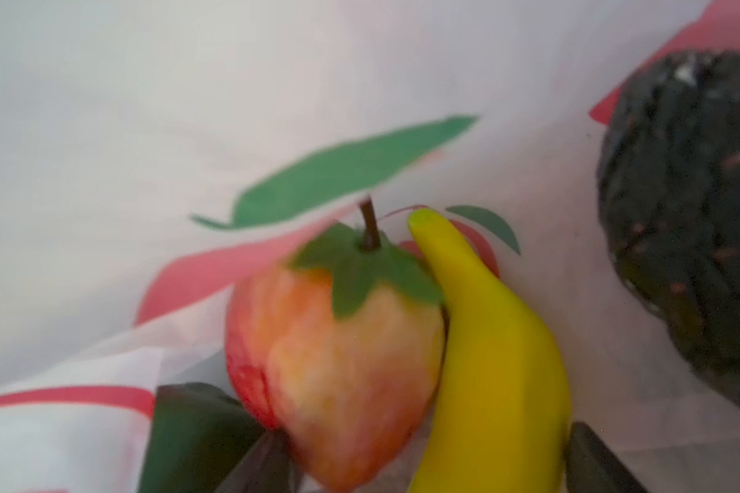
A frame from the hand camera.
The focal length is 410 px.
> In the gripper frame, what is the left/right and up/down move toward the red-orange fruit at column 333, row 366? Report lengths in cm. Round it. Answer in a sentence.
Correction is 2 centimetres left and 2 centimetres up.
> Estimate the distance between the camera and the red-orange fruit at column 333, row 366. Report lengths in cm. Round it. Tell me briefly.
9 centimetres, roughly.
